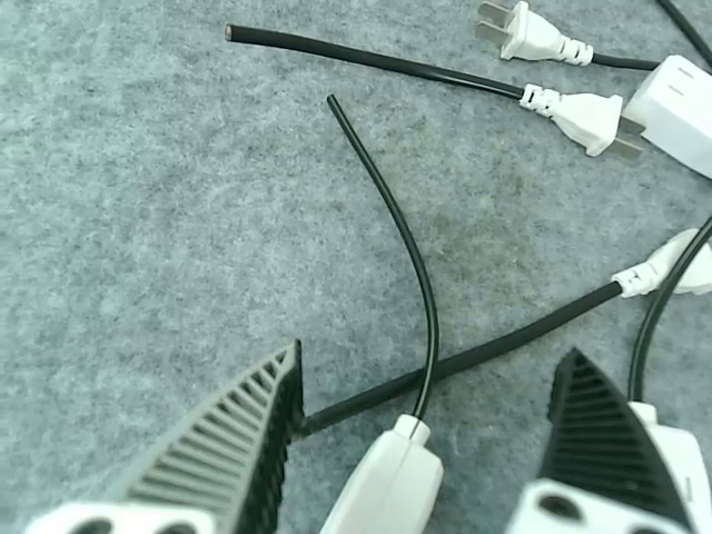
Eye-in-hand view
(1) Determine the distance from point (617,428) to the lone socket at (679,456). Answer in mm.
Solution: 85 millimeters
(2) Kindly provide the distance between point (106,394) and point (26,456). Answer in mm.
Solution: 27 millimeters
(3) From the camera's point of view, is the lone socket at (679,456) more than 80 millimeters away? Answer yes or no.
Solution: yes
(4) How far from point (603,181) is point (582,317) in mm?
Solution: 60 millimeters
(5) For this image, determine the depth of point (106,394). Answer in mm.
Solution: 154 millimeters
(6) Guess how far point (582,317) is from the lens. Answer in mm.
Solution: 185 millimeters
(7) Along the viewing direction, how far away is point (500,346) in mm?
Solution: 174 millimeters
(8) What's the additional depth of point (603,181) compared with point (617,428) in mm?
Solution: 115 millimeters
